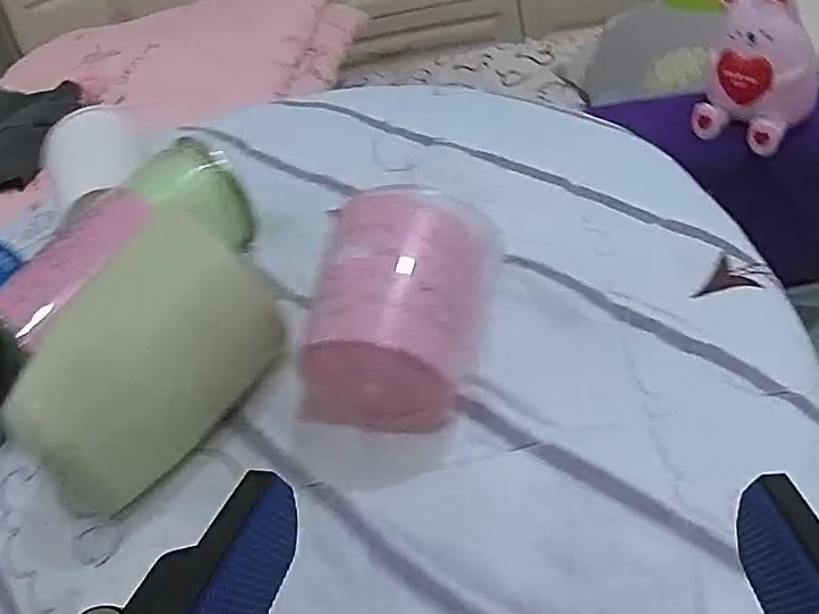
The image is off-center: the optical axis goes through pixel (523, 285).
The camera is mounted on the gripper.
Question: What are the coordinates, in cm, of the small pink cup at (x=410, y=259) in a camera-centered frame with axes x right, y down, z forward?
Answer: -3.5, -1.5, 23.3

